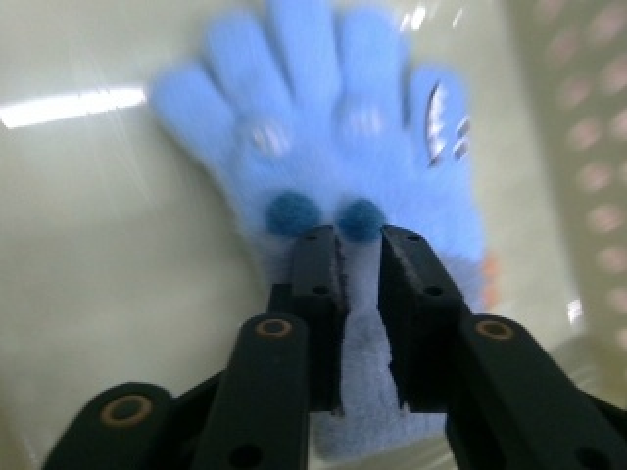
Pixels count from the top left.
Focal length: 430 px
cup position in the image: No cup in this image.
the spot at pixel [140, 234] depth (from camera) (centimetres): 12.9
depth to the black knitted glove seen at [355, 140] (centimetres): Not in the image.
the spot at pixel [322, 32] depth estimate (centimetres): 12.4
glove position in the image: [347, 159]
